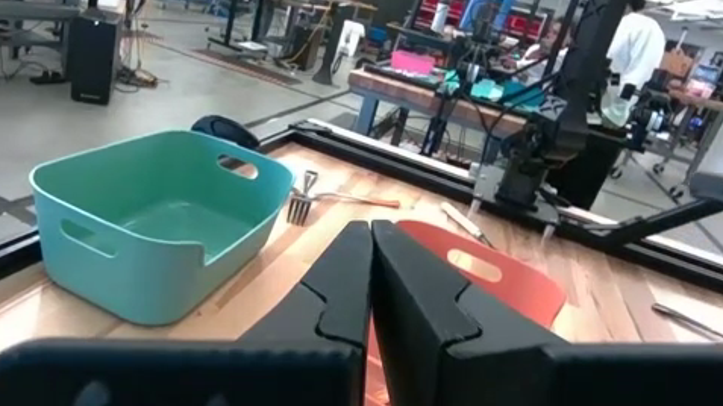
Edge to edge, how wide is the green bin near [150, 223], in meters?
0.209 m.
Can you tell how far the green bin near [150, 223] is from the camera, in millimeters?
468 mm.
